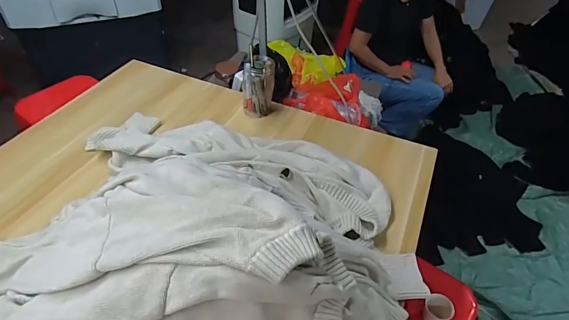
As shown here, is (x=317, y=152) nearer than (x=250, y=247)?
No

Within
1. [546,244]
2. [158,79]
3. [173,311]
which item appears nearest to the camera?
[173,311]

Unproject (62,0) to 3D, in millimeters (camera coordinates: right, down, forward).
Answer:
(-1068, -768, 1800)

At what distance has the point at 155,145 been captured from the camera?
0.903 metres

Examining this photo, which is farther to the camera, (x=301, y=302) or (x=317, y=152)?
(x=317, y=152)

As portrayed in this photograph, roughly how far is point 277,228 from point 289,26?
186.5cm

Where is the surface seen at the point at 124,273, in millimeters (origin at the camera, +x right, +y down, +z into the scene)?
(-202, 142, 472)

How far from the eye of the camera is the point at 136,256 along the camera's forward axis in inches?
18.35

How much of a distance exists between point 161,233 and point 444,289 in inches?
28.79

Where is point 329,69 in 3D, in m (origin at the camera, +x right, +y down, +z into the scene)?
(0.164, -0.327, 1.362)

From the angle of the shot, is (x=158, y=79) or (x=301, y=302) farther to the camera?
(x=158, y=79)

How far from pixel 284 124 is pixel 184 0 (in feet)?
5.281

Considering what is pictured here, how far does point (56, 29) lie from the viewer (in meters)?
1.835

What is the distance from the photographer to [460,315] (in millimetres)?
899

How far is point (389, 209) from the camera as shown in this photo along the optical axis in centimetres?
81.4

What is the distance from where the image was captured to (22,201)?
0.844 m

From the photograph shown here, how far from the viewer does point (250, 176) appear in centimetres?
63.8

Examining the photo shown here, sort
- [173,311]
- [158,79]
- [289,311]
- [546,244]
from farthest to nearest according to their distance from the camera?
[546,244] > [158,79] > [289,311] > [173,311]

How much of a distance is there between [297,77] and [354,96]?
0.201 meters

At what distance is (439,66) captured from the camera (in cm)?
187.3

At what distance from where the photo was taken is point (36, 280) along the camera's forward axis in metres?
0.555

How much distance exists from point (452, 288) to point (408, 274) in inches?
11.51

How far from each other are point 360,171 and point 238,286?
48.6cm
